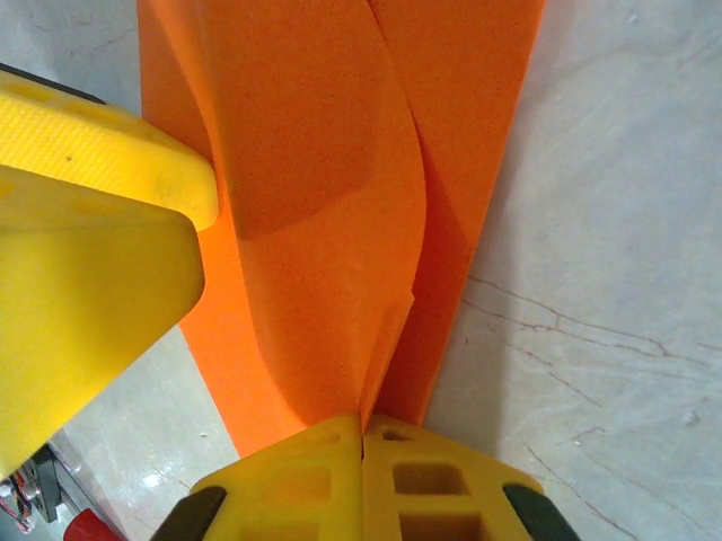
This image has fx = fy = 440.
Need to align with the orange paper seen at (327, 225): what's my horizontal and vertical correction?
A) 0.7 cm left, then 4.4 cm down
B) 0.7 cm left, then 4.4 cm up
B
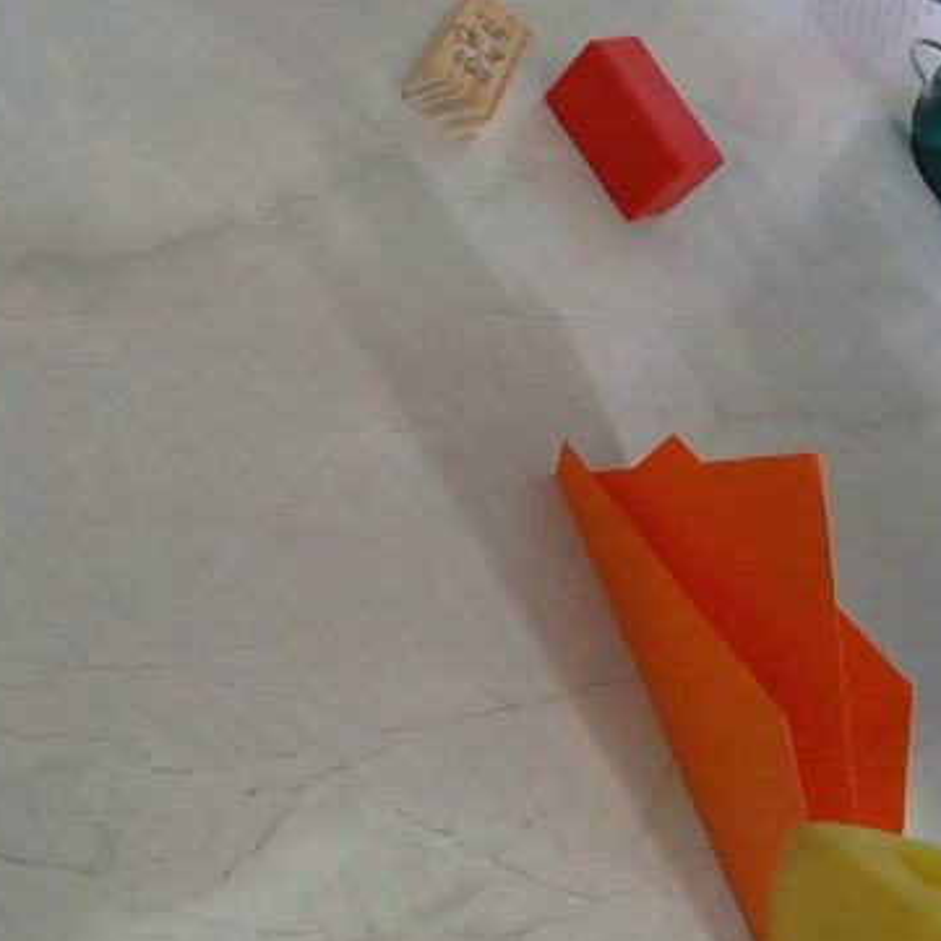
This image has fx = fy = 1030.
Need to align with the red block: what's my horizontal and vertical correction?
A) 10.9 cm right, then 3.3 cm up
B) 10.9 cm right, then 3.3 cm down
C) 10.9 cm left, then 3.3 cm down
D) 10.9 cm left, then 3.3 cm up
A
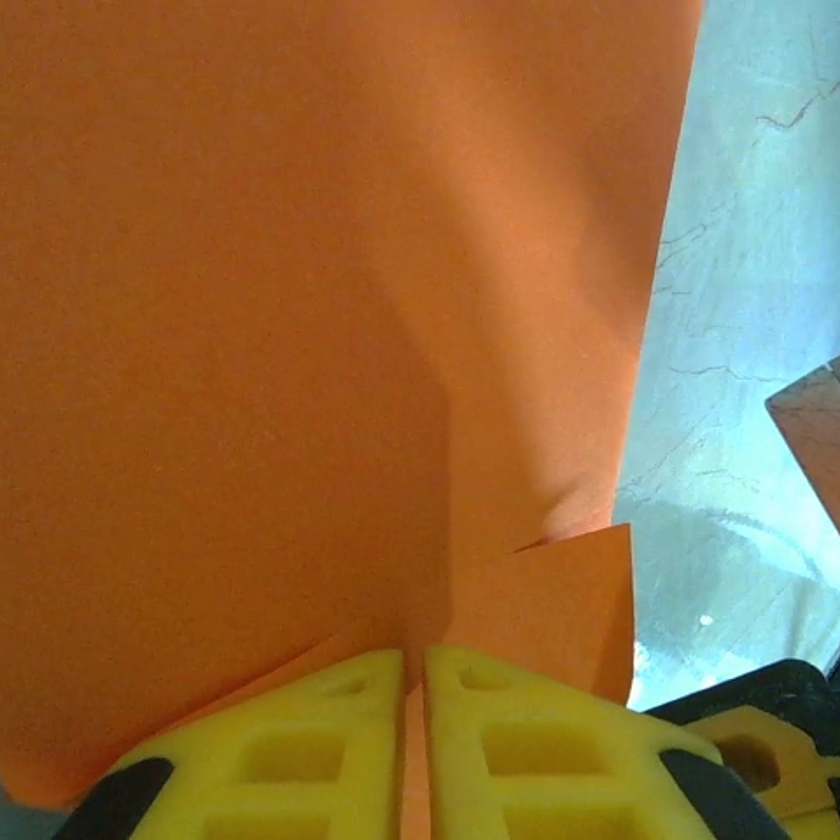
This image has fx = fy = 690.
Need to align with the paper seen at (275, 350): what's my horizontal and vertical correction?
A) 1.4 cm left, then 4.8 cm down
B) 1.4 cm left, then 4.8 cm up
B
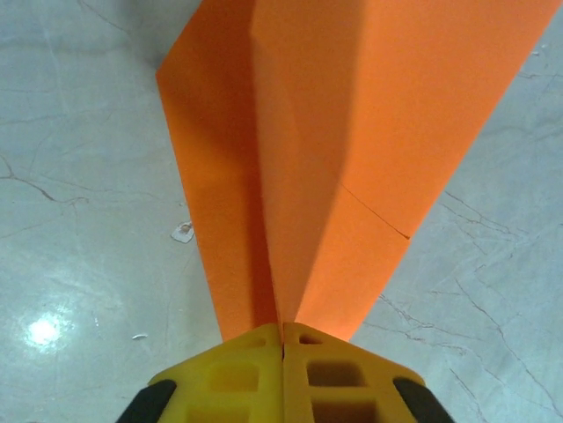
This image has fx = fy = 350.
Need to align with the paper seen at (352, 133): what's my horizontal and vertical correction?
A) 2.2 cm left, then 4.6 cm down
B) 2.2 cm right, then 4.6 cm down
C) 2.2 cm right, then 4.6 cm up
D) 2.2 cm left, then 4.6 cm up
C
